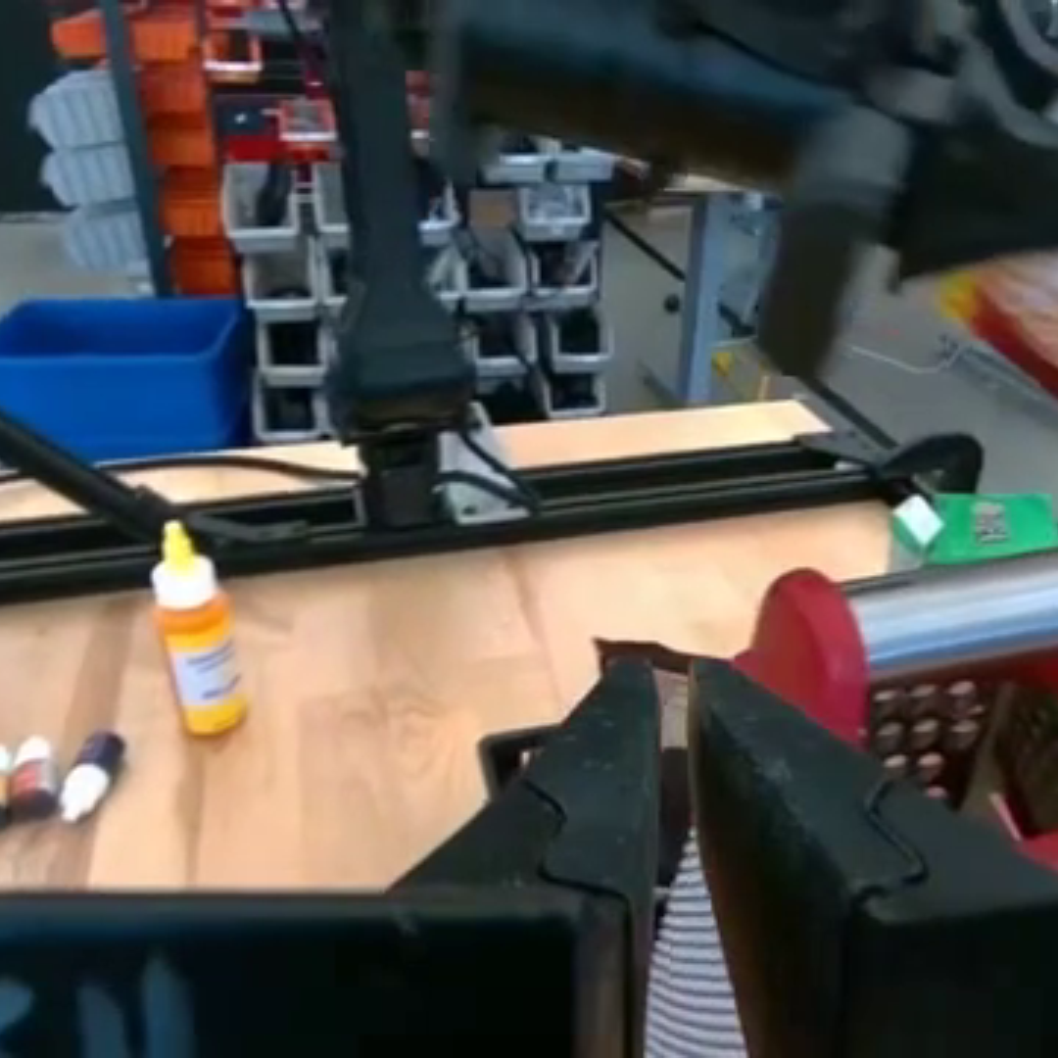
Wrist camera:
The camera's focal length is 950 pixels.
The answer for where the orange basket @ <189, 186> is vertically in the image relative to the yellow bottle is up.
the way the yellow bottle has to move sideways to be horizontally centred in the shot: right.
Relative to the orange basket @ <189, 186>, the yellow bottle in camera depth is closer.
